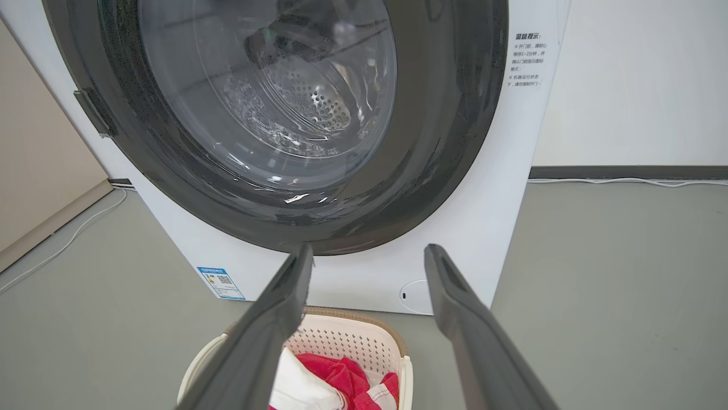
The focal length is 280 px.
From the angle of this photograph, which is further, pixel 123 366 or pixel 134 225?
pixel 134 225

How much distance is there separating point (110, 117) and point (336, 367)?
0.51 m

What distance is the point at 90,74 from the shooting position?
34.2 centimetres

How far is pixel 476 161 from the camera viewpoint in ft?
1.16

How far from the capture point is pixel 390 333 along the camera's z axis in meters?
0.43

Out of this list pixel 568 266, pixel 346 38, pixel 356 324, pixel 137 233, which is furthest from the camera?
pixel 137 233

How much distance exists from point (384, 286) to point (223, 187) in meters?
0.34

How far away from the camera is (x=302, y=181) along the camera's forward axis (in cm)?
43.1

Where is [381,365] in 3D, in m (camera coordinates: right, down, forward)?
(0.029, 0.242, 0.490)

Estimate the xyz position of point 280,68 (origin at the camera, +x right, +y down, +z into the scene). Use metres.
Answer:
(-0.111, -0.209, 0.366)

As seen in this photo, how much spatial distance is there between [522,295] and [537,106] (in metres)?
0.47

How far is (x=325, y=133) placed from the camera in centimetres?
40.8

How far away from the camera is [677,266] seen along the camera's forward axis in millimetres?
638

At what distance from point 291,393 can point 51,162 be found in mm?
1456

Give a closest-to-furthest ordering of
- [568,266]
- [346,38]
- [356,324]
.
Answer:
[346,38]
[356,324]
[568,266]

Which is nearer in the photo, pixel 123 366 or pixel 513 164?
pixel 513 164

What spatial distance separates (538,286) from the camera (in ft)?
2.14

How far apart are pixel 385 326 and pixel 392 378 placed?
0.09 meters

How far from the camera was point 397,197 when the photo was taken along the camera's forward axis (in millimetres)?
377

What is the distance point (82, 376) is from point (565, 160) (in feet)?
4.89

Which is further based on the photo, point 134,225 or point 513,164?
point 134,225

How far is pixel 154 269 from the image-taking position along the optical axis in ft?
2.84

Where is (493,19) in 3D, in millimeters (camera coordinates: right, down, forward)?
(109, -176, 234)
